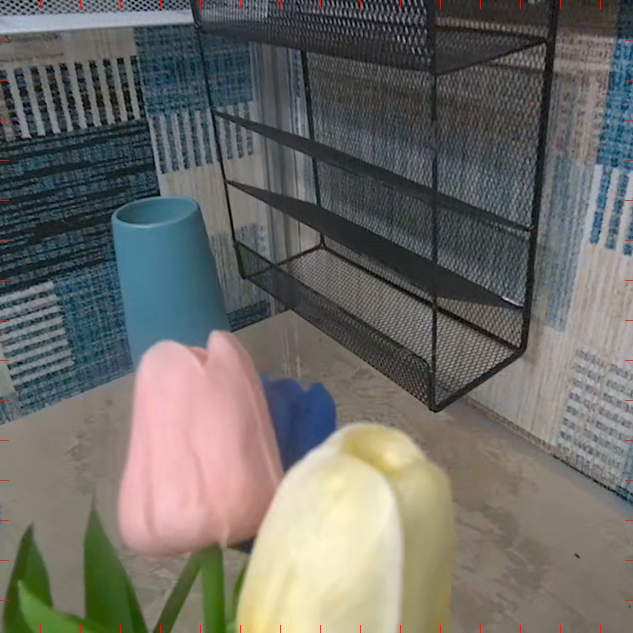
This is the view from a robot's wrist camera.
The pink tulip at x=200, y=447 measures 2.9 centimetres across.
